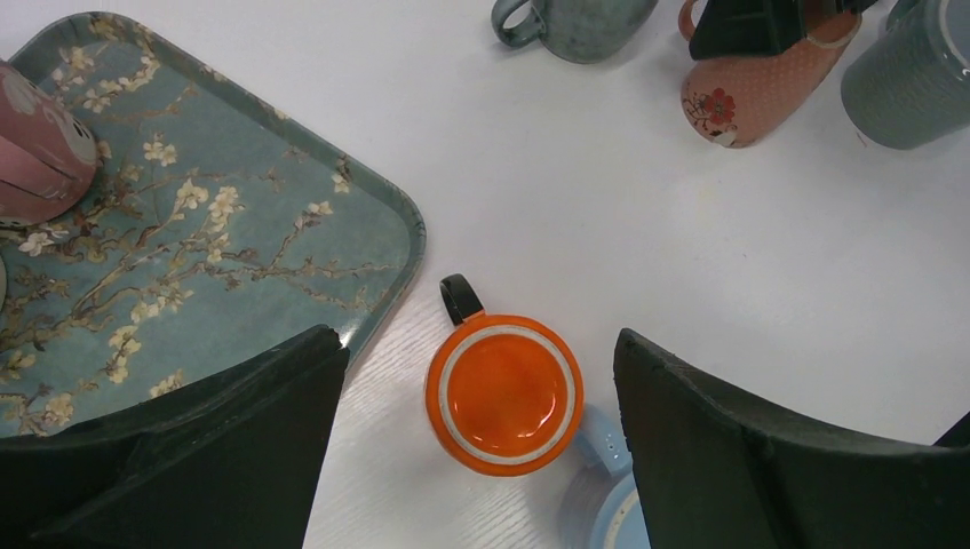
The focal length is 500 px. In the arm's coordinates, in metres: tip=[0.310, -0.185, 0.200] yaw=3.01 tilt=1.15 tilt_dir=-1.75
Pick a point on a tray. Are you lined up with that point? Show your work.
Tray: at (237, 239)
Going straight down, the gripper lands at: (462, 365)
Offset right in the image ≈ -0.150 m
Offset up in the image ≈ 0.087 m
Image right, in the arm's axes = (cos(yaw), sin(yaw)) = (cos(3.01), sin(3.01)) = (-0.991, 0.131)
Image up, in the arm's axes = (-sin(yaw), cos(yaw)) = (-0.131, -0.991)
Move = offset right · image right + offset up · image up = -0.150 · (-0.991, 0.131) + 0.087 · (-0.131, -0.991) = (0.137, -0.106) m
New position = tip + move = (0.310, -0.185) + (0.137, -0.106) = (0.447, -0.291) m
Length of the move = √(0.137² + (-0.106)²) = 0.173 m
Lined up (within 0.02 m)? 0.173 ≥ 0.02, so no
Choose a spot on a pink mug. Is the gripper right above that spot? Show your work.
Pink mug: at (29, 120)
Going straight down, the gripper lands at: (462, 365)
Offset right in the image ≈ -0.239 m
Offset up in the image ≈ 0.128 m
Image right, in the arm's axes = (cos(yaw), sin(yaw)) = (cos(3.01), sin(3.01)) = (-0.991, 0.131)
Image up, in the arm's axes = (-sin(yaw), cos(yaw)) = (-0.131, -0.991)
Move = offset right · image right + offset up · image up = -0.239 · (-0.991, 0.131) + 0.128 · (-0.131, -0.991) = (0.220, -0.158) m
New position = tip + move = (0.310, -0.185) + (0.220, -0.158) = (0.530, -0.343) m
Length of the move = √(0.220² + (-0.158)²) = 0.271 m
Lined up (within 0.02 m)? 0.271 ≥ 0.02, so no
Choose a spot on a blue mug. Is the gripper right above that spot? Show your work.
Blue mug: at (601, 514)
Going straight down, the gripper lands at: (462, 365)
Offset right in the image ≈ 0.070 m
Offset up in the image ≈ -0.071 m
Image right, in the arm's axes = (cos(yaw), sin(yaw)) = (cos(3.01), sin(3.01)) = (-0.991, 0.131)
Image up, in the arm's axes = (-sin(yaw), cos(yaw)) = (-0.131, -0.991)
Move = offset right · image right + offset up · image up = 0.070 · (-0.991, 0.131) + (-0.071) · (-0.131, -0.991) = (-0.060, 0.080) m
New position = tip + move = (0.310, -0.185) + (-0.060, 0.080) = (0.250, -0.105) m
Length of the move = √((-0.060)² + 0.080²) = 0.100 m
Lined up (within 0.02 m)? 0.100 ≥ 0.02, so no
